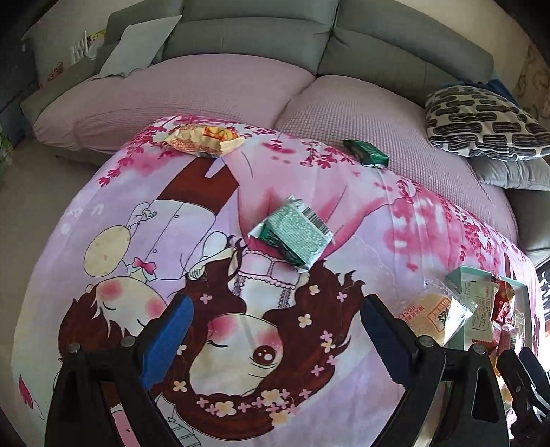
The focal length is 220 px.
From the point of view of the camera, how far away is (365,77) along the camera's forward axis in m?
0.636

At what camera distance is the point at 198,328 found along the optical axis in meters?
0.169

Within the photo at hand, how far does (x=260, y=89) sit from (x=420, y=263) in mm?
528

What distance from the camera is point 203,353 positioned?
15.7cm

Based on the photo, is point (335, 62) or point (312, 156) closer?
point (312, 156)

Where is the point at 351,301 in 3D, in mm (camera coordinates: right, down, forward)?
(76, 76, 194)

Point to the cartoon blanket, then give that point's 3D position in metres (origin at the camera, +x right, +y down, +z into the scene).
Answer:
(100, 213), at (-0.218, -0.017, 0.205)

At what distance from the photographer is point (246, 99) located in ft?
1.465

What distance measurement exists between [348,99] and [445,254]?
43.9 cm

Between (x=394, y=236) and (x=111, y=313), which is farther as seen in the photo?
(x=394, y=236)

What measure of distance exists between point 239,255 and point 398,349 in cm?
16.5

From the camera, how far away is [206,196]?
0.770 ft

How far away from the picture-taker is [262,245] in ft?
0.708

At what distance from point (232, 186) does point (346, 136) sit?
25.3cm

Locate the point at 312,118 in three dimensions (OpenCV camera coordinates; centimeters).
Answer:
(7.6, -21.4, 39.8)

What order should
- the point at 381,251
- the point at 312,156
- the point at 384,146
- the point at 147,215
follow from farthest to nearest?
1. the point at 384,146
2. the point at 312,156
3. the point at 381,251
4. the point at 147,215

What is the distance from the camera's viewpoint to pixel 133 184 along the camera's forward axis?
0.768ft

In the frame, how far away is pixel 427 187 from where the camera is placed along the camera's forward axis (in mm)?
336
